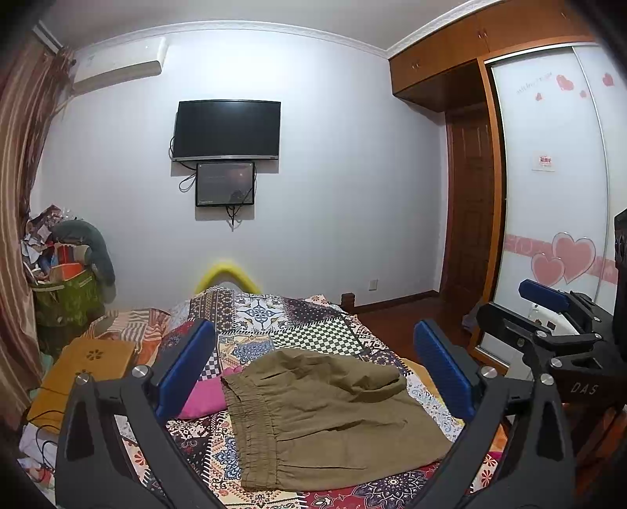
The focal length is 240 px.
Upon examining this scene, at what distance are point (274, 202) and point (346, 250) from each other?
69.5cm

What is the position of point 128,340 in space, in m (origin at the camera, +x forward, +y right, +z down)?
(0.715, -0.765, 0.363)

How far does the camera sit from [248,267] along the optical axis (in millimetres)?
1679

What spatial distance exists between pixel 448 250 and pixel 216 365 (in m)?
2.32

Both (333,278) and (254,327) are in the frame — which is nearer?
(254,327)

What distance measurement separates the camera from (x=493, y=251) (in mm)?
1135

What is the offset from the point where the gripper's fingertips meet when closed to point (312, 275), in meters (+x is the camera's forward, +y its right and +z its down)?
(1.743, -0.024, 0.148)

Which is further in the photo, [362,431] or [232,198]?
[232,198]

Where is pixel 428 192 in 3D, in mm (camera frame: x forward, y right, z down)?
(2148, 1124, -590)

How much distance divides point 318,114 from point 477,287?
6.663 feet

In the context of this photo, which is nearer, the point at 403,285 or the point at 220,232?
the point at 220,232

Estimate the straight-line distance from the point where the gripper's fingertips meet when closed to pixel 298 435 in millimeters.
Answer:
337

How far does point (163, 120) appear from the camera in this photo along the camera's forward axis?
1.24 meters

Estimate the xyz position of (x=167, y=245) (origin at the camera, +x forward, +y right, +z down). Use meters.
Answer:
(1.438, -1.015, -0.043)

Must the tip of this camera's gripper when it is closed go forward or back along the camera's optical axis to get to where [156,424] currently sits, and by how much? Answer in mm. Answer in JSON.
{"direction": "back", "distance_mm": 87}

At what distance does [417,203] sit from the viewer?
2117 mm

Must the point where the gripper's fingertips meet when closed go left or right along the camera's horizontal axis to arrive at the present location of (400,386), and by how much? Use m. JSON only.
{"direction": "right", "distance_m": 0.200}

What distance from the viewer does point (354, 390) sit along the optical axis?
1.499ft

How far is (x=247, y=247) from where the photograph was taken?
164.9 cm

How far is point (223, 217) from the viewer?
1.55 metres

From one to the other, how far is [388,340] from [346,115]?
180.3 cm

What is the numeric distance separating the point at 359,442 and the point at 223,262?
4.933ft

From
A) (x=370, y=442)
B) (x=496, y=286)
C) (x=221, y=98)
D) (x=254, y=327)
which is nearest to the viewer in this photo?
(x=370, y=442)

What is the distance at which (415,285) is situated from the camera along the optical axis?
2.33 m

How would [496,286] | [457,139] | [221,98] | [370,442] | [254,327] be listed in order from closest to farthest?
[370,442] → [254,327] → [496,286] → [221,98] → [457,139]

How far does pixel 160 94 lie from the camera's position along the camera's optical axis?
3.863 feet

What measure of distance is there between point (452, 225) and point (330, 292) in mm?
1393
